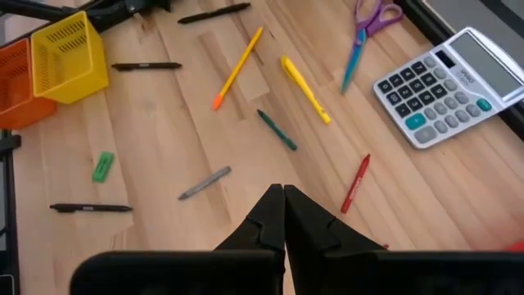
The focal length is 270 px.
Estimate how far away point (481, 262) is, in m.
0.035
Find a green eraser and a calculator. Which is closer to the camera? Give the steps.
Green eraser: at (101, 172), depth ≈ 43.2 cm
Calculator: at (459, 84), depth ≈ 34.8 cm
Comparison: 34.8 < 43.2
Answer: calculator
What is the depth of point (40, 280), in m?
0.392
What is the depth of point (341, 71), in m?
0.415
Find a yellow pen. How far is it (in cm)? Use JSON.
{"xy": [290, 69], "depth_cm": 42.2}
